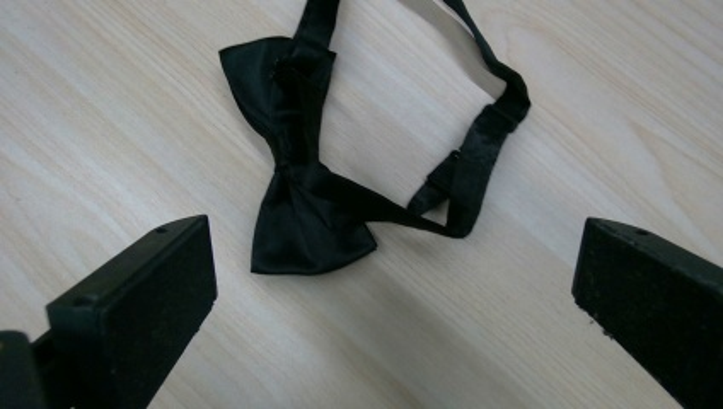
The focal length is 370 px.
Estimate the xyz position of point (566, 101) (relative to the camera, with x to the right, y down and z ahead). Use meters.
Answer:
(0.091, -0.046, 0.163)

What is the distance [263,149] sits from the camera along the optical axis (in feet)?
0.518

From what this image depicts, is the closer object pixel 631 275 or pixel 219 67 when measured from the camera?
pixel 631 275

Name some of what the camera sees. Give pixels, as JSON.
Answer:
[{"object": "bow tie", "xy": [299, 183]}]

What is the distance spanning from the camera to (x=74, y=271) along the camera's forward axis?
14.8 centimetres

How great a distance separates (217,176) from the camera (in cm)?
15.6

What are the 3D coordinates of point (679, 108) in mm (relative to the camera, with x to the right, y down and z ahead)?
(142, -43, 164)

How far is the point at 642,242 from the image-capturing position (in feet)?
0.243

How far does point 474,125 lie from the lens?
148 millimetres

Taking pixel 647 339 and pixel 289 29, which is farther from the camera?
pixel 289 29

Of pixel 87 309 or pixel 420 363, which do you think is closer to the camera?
pixel 87 309

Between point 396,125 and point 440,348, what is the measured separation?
0.094 metres

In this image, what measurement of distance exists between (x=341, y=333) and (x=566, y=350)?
9.0cm

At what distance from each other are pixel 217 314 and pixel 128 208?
5.8 cm

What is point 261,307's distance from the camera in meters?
0.147

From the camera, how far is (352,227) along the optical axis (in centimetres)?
14.4

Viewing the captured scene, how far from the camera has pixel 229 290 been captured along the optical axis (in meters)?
0.148

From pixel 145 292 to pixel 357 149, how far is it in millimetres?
108
